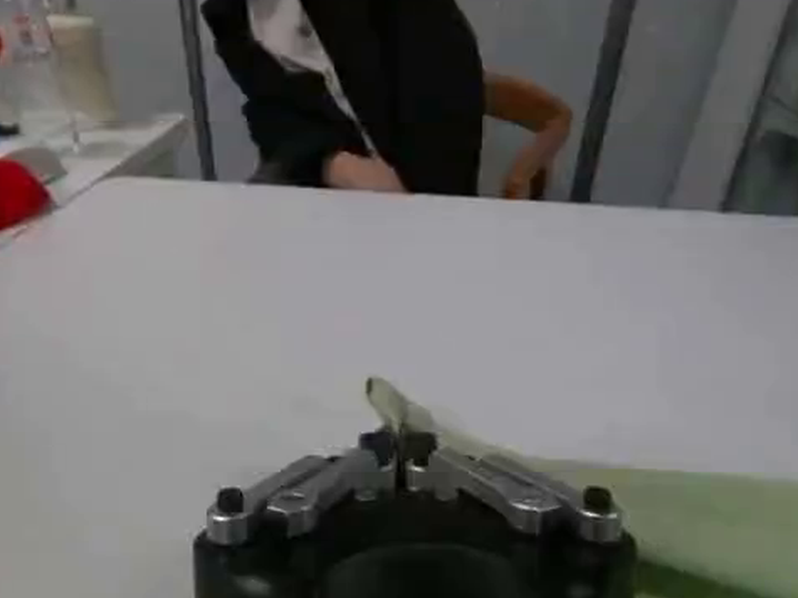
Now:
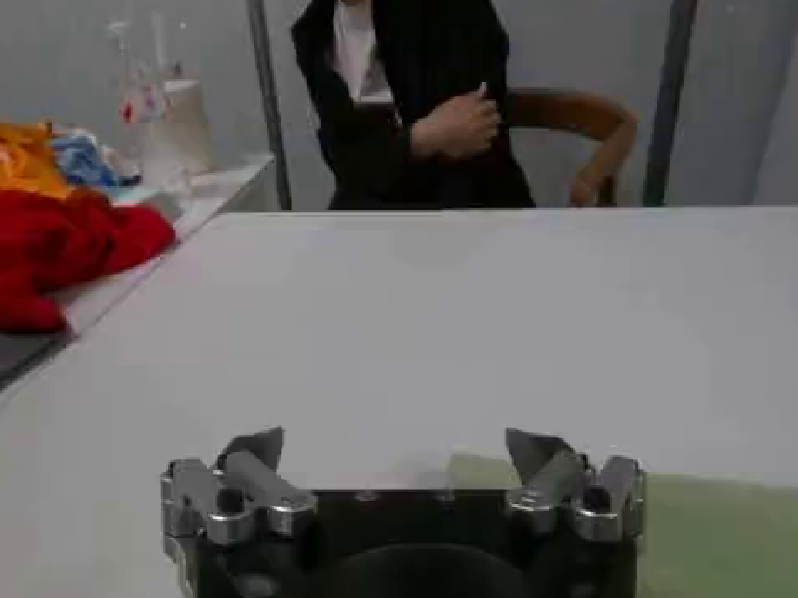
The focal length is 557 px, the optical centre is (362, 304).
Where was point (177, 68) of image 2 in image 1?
[70, 2]
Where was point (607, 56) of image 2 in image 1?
[545, 47]
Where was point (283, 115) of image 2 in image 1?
[207, 77]
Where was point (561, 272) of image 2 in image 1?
[499, 269]
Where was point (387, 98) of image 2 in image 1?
[323, 63]
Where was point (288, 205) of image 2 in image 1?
[209, 176]
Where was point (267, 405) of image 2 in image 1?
[131, 425]
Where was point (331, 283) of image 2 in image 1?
[234, 267]
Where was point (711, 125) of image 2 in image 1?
[638, 126]
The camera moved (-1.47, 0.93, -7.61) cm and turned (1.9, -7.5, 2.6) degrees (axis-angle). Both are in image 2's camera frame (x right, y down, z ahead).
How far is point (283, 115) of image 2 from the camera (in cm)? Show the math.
Match in image 1: (207, 77)
Lens distortion: small
With the camera's turn undone = (207, 77) rotated by (-1.9, 7.5, -2.6) degrees = (275, 110)
Shift in x = 275 − 283 = -8 px, too small to triangulate
Depth ≈ 192.9 cm
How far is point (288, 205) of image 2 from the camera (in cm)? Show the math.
Match in image 1: (209, 176)
Lens distortion: small
With the camera's turn undone = (209, 176) rotated by (-1.9, 7.5, -2.6) degrees = (281, 204)
Shift in x = 281 − 288 = -7 px, too small to triangulate
Depth ≈ 209.1 cm
